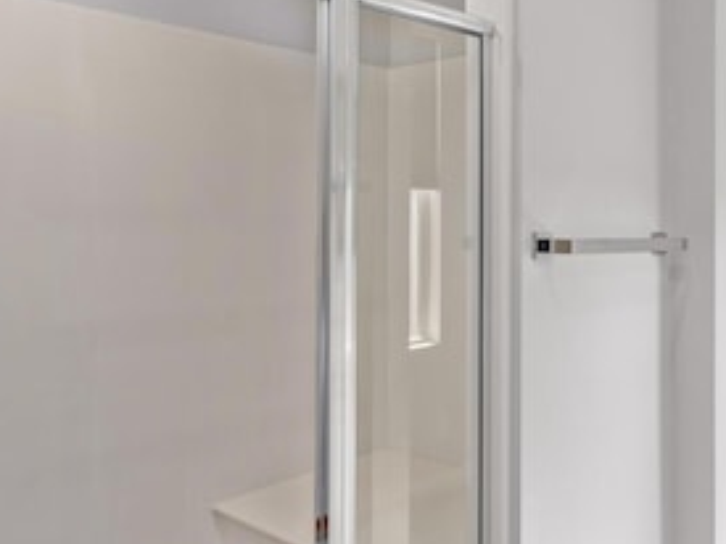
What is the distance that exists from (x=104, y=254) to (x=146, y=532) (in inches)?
26.5

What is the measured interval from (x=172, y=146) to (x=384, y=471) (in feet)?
3.45

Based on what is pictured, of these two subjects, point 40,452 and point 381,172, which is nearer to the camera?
point 381,172

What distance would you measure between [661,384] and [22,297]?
4.84 feet

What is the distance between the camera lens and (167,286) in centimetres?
209

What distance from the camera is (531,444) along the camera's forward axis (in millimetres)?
1570

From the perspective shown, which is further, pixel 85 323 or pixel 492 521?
pixel 85 323

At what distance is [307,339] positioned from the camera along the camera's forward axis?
6.49 feet

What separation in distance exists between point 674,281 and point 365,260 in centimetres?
92

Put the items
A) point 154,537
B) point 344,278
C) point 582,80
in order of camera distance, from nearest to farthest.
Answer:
point 344,278
point 582,80
point 154,537

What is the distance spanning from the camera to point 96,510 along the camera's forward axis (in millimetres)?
1975

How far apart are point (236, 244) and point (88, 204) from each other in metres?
0.36

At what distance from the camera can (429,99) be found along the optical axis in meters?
1.48

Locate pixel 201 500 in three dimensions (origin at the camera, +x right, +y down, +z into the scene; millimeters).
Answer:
(-384, 567, 2140)

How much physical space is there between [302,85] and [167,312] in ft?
2.56

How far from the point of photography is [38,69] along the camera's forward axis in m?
1.87

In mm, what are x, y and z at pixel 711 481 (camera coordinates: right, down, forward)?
(847, 509, 1834)

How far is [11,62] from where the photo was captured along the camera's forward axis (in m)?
1.83

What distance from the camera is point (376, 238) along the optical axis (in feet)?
4.65

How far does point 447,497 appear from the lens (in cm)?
157

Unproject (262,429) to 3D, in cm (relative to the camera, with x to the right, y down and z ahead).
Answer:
(-24, 40, 217)

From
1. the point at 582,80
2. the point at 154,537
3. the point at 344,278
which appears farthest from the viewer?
the point at 154,537

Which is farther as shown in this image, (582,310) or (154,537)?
(154,537)
